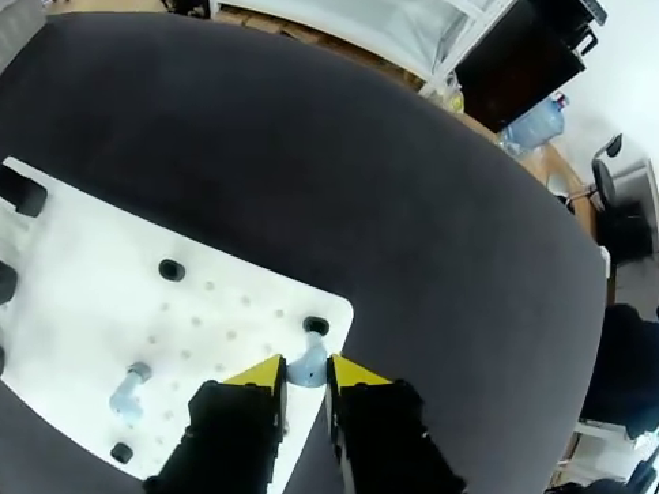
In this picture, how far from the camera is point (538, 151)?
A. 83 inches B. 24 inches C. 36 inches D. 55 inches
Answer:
D
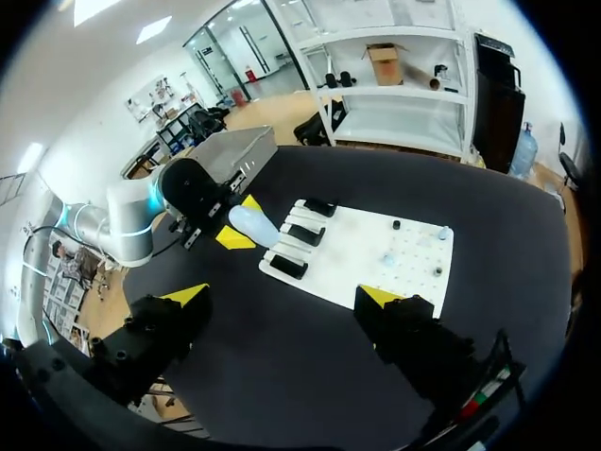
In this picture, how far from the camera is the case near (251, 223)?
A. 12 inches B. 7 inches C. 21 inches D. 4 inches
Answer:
B
